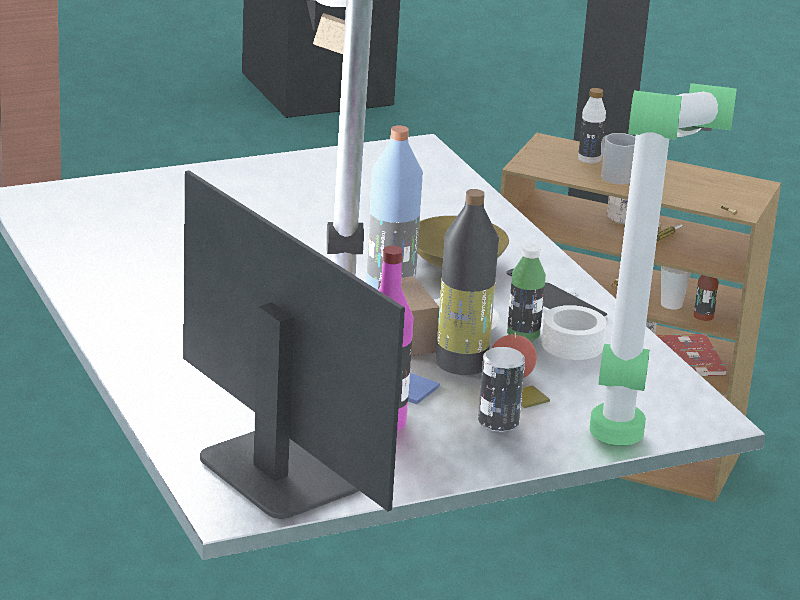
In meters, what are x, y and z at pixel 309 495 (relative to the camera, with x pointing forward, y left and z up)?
(3.166, 0.134, -0.289)

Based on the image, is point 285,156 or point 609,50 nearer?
point 285,156

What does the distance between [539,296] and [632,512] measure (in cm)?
140.0

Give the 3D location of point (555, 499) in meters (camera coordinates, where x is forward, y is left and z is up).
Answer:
(4.930, -0.358, -0.460)

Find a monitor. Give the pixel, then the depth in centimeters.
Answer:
(290, 359), 311.5 centimeters

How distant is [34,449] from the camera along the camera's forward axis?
4.997 meters

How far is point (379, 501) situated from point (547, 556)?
1750 mm

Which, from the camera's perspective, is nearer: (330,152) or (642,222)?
(642,222)

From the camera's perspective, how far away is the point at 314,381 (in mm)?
3088

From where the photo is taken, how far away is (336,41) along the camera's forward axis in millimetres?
3986

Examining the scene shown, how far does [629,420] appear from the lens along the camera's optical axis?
3.361 meters

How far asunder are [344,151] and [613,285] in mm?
1591

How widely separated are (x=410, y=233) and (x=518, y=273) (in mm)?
215

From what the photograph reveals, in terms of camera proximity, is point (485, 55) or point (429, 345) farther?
point (485, 55)

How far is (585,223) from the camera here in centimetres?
491.3

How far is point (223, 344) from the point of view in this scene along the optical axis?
3.267 metres

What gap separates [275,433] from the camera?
3159 mm

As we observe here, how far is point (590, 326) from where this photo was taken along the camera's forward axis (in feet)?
12.003
